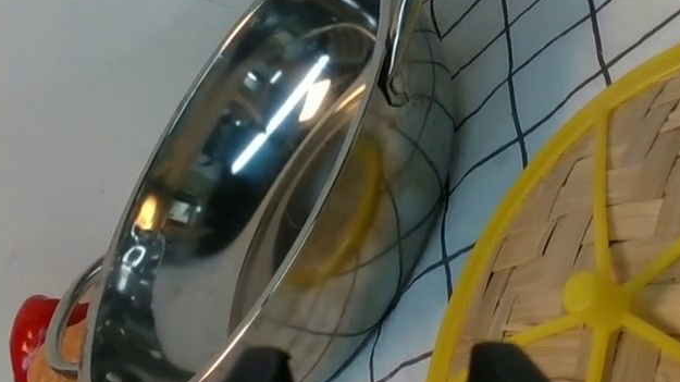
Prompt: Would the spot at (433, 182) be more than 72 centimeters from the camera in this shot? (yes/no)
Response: no

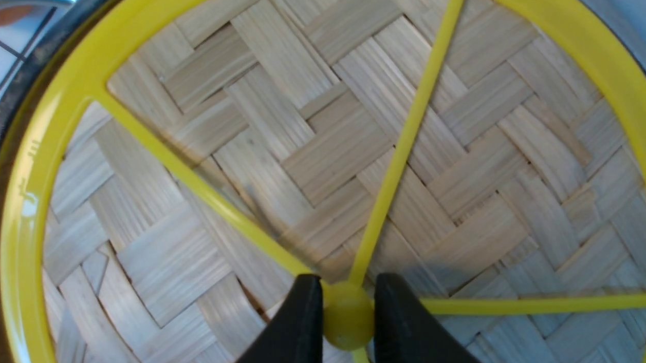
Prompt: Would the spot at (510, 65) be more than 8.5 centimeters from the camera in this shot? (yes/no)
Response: yes

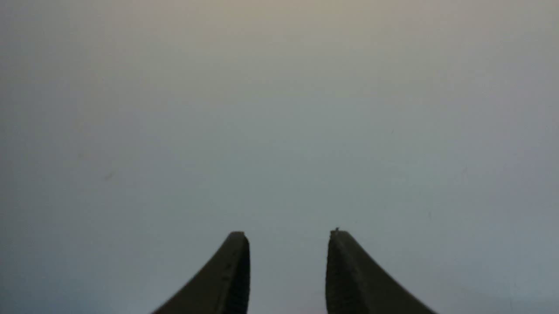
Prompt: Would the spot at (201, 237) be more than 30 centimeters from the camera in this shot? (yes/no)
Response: yes

